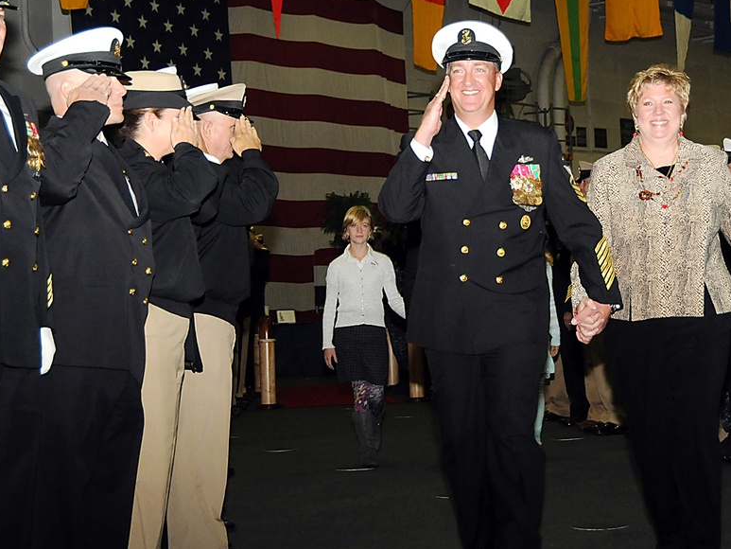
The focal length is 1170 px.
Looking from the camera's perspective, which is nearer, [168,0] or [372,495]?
[372,495]

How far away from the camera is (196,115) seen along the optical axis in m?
4.57

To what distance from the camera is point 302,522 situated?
5711 mm

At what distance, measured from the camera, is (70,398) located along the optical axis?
3400 mm

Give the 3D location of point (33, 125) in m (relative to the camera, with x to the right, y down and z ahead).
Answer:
(-0.91, -0.41, 3.19)

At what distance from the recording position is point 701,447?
4110mm

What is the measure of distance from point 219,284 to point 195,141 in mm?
696

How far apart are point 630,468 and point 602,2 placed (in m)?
15.3

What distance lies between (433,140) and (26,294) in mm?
1750

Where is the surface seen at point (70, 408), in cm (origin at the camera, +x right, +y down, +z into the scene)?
(-86, 39, 340)

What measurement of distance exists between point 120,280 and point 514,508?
1573 millimetres

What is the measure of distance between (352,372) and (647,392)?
3556mm

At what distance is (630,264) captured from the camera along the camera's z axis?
14.0 feet

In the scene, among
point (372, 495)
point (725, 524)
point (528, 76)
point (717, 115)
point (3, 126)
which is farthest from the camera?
point (717, 115)

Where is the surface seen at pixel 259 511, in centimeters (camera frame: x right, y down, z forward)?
(-55, 123, 605)

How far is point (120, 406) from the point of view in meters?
3.55

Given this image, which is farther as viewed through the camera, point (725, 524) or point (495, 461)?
point (725, 524)

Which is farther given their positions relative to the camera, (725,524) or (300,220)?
(300,220)

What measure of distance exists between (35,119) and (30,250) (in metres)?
0.41

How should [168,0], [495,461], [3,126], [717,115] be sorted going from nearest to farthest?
[3,126] → [495,461] → [168,0] → [717,115]

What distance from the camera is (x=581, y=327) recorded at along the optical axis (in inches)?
162

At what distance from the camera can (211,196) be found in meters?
4.40

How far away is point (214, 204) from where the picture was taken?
14.5 feet
